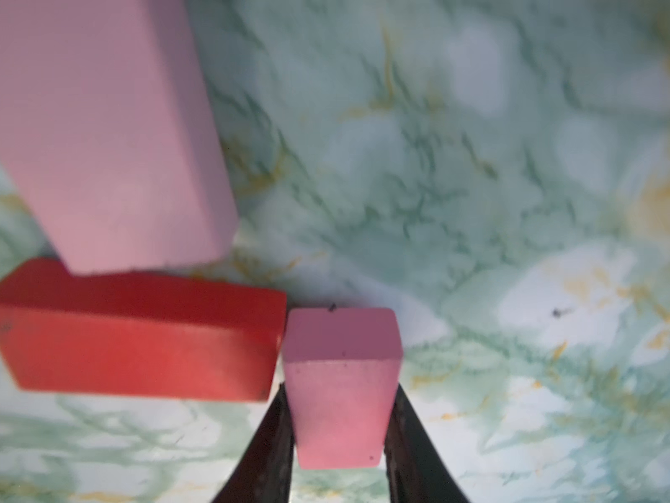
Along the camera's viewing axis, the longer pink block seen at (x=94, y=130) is 40 millimeters out.
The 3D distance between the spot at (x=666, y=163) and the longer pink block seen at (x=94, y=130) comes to 125 millimeters.
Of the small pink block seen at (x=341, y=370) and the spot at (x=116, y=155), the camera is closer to the spot at (x=116, y=155).
